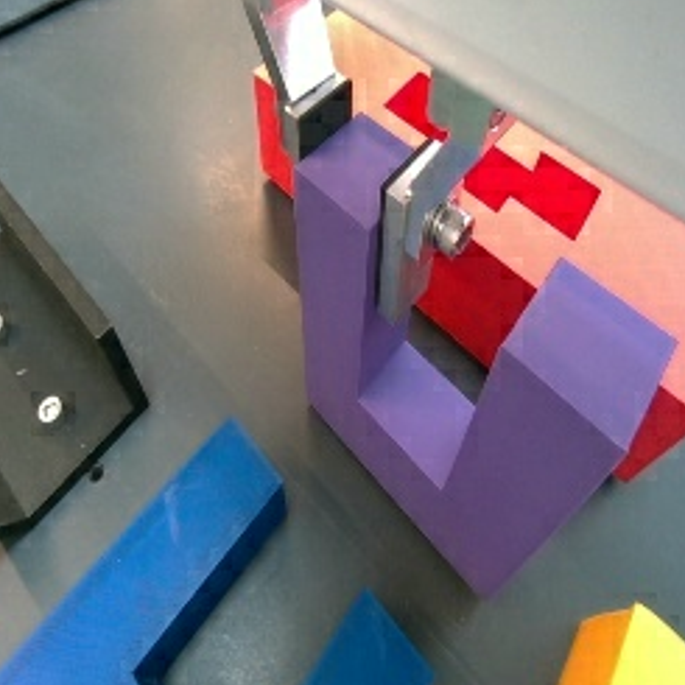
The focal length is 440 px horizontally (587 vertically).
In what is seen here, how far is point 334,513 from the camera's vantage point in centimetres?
18.7

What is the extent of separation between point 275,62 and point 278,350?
0.375ft

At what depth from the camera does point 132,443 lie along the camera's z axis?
194 millimetres

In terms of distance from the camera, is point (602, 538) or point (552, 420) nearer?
point (552, 420)

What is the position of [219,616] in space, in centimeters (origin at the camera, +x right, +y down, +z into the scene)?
(-4.8, 8.0, 16.7)

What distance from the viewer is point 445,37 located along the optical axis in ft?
0.24

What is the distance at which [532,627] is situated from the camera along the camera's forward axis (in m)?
0.17

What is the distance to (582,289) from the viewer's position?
0.373 ft

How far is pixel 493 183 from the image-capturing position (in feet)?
0.79

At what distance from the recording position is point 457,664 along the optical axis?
0.17 meters

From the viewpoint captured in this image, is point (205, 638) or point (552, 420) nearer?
point (552, 420)

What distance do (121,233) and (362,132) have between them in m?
0.17

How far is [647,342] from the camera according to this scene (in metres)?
0.11

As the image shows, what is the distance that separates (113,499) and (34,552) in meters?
0.03

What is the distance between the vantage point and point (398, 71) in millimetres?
235

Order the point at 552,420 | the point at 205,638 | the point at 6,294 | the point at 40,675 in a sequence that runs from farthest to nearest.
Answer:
the point at 6,294, the point at 205,638, the point at 40,675, the point at 552,420

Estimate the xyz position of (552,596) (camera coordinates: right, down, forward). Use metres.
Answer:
(0.086, 0.079, 0.179)

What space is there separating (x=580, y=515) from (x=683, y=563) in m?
0.04

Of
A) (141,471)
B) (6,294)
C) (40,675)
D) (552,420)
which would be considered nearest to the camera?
(552,420)

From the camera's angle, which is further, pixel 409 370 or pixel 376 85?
pixel 376 85

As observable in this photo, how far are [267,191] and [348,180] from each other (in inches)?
5.79

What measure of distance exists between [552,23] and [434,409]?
0.13m

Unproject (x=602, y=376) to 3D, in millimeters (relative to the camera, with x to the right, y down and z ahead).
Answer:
(61, 6, 102)
